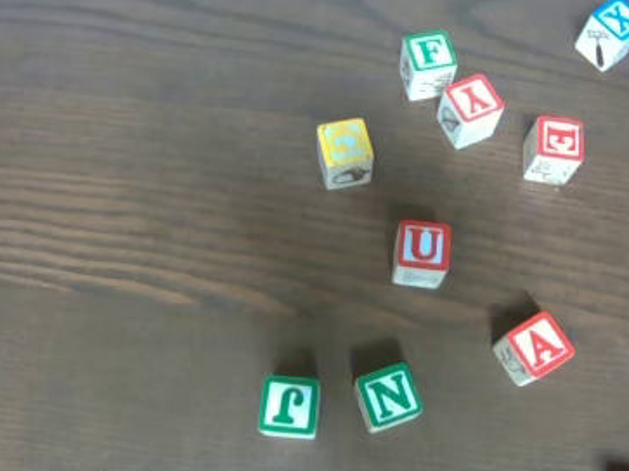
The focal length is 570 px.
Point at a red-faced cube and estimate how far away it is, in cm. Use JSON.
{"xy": [532, 350], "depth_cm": 31.7}
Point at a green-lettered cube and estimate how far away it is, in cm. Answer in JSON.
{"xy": [290, 397], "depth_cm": 30.2}
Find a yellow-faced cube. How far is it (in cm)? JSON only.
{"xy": [343, 135], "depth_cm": 35.0}
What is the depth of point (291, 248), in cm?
36.0
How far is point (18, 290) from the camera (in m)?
0.344
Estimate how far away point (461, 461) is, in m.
0.327
